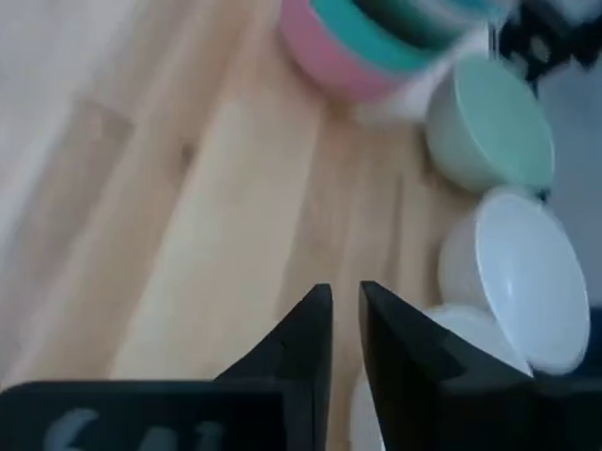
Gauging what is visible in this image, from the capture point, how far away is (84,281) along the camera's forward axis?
0.228 metres

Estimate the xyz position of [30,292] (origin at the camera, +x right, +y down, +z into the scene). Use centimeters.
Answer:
(-14.2, 3.5, 21.3)

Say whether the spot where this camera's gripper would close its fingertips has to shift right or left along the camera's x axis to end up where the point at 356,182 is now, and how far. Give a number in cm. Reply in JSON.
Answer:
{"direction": "right", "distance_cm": 3.8}

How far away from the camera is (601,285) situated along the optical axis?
6.220 feet

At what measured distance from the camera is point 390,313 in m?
0.084

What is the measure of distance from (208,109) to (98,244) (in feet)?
0.426

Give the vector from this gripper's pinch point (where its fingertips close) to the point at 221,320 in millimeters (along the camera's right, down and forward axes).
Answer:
(-62, 40, 150)

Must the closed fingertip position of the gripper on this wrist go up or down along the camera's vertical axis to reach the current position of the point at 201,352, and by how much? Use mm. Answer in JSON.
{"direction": "down", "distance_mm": 58}

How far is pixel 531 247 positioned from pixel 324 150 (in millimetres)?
218

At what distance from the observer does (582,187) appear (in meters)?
2.117

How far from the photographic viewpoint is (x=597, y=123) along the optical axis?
2450mm

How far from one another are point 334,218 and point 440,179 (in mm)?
156

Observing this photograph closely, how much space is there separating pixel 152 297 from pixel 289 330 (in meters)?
0.191

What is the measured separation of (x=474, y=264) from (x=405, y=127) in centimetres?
18.0

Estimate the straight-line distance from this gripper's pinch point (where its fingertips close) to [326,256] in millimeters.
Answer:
209

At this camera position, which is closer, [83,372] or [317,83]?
[83,372]

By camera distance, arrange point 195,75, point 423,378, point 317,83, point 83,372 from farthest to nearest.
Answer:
point 317,83 → point 195,75 → point 83,372 → point 423,378

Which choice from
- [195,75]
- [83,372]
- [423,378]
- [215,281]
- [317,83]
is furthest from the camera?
[317,83]

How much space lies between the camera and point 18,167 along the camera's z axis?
22.9cm

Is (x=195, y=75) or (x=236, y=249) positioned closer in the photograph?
(x=236, y=249)

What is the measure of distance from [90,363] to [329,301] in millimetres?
181

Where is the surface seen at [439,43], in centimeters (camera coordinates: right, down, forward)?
(10.6, -14.0, 31.0)

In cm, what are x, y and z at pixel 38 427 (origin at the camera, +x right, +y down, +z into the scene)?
(-2.4, 1.8, 3.6)

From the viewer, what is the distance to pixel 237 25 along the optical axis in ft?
1.140

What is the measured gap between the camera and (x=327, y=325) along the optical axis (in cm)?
8.0

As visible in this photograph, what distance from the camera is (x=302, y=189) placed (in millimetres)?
327
